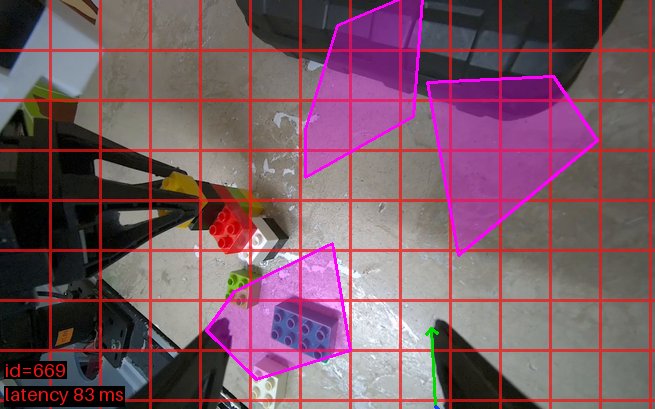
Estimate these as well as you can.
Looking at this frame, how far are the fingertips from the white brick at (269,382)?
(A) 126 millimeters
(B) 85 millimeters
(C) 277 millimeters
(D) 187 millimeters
(D) 187 millimeters
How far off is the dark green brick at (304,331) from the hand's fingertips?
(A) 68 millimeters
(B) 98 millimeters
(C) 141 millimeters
(C) 141 millimeters
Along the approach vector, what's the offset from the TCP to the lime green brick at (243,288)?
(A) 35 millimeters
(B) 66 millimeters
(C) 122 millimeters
(C) 122 millimeters
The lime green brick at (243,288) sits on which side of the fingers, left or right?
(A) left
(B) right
(A) left
